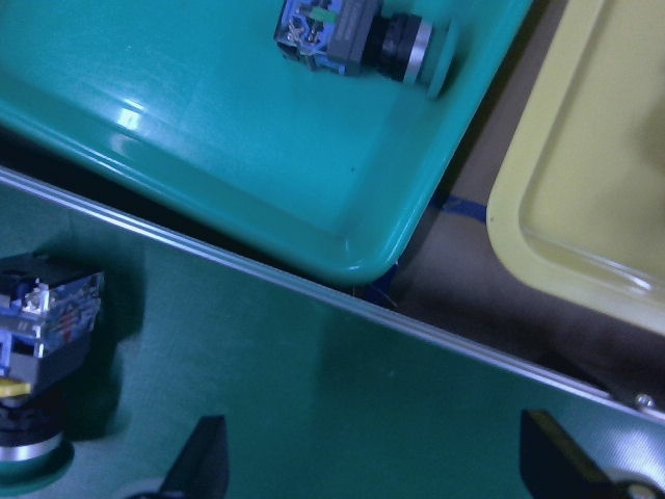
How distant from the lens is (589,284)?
0.718ft

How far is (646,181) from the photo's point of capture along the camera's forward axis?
24.2 cm

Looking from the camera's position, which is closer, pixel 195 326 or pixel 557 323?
pixel 195 326

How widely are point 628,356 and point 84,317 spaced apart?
0.261 metres

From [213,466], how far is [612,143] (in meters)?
0.231

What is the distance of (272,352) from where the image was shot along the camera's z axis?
0.609ft

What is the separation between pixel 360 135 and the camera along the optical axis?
0.242 metres

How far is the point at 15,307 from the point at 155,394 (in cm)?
6.0

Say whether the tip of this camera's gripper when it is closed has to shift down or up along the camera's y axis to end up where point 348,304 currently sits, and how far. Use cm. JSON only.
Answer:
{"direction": "up", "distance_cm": 3.7}

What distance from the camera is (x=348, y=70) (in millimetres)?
225

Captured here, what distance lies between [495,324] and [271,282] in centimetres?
13.1

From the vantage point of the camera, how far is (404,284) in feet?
0.826

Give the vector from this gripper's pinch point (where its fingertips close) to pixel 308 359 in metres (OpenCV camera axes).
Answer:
(-0.022, -0.016, 0.025)

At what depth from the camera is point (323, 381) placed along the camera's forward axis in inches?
7.33

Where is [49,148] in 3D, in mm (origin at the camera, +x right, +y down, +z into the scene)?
(-132, -47, 222)

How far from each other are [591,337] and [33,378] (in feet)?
0.829

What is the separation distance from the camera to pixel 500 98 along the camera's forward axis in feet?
0.789

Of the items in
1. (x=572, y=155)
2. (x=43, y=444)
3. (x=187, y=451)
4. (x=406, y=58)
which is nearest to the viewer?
(x=187, y=451)

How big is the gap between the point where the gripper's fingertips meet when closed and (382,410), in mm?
28

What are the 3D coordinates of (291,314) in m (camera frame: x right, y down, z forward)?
(-0.016, 0.025, 0.184)

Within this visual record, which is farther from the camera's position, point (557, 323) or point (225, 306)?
point (557, 323)

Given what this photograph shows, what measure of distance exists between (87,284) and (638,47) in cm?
26.9

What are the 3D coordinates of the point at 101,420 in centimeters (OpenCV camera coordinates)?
(-9.2, 6.7, 19.0)

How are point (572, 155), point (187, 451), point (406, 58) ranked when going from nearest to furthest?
point (187, 451)
point (406, 58)
point (572, 155)

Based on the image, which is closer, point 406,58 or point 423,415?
point 423,415

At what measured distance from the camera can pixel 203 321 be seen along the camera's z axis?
0.607ft

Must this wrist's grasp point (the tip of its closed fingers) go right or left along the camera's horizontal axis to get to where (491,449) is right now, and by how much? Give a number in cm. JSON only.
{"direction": "right", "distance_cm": 4.9}
